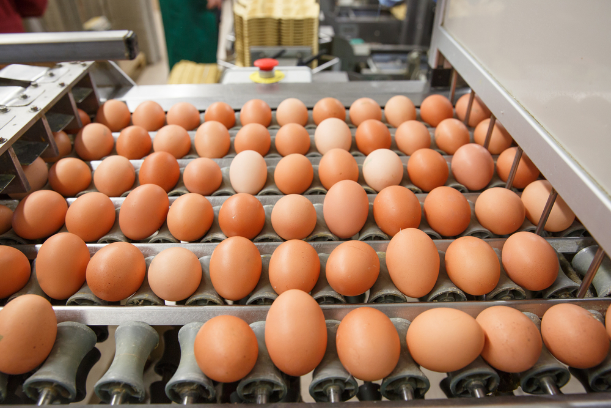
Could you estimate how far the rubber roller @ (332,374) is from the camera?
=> about 28.8 centimetres
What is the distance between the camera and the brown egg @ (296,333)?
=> about 28.9 centimetres
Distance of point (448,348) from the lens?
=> about 28.8 centimetres
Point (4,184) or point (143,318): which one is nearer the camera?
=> point (143,318)
